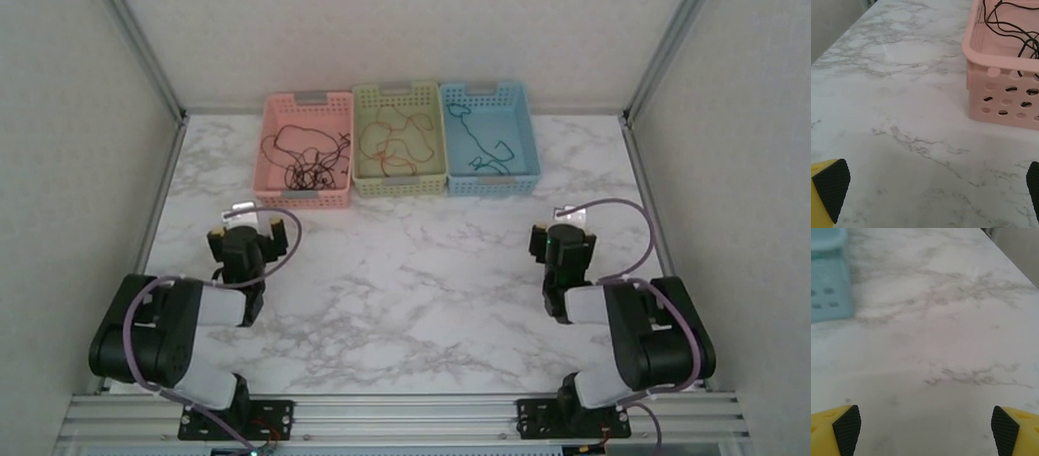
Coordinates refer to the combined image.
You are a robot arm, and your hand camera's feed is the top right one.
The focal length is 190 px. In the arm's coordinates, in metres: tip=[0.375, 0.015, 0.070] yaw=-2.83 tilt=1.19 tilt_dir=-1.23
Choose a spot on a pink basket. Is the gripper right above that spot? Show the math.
Pink basket: at (1013, 95)
Where the gripper would land: (943, 201)
Offset right in the picture: about 0.054 m
Offset up in the picture: about 0.061 m
Picture right, in the arm's axes = (cos(yaw), sin(yaw)) = (cos(-2.83), sin(-2.83)) = (-0.952, -0.307)
Picture up, in the arm's axes = (-sin(yaw), cos(yaw)) = (0.307, -0.952)
Move = offset right * picture right + offset up * picture up = 0.054 * (-0.952, -0.307) + 0.061 * (0.307, -0.952) = (-0.033, -0.075) m
New position = tip + move = (0.375, 0.015) + (-0.033, -0.075) = (0.342, -0.060) m
Distance to move = sqrt((-0.033)^2 + (-0.075)^2) = 0.082 m
Lined up (within 0.02 m)? 0.082 >= 0.02, so no
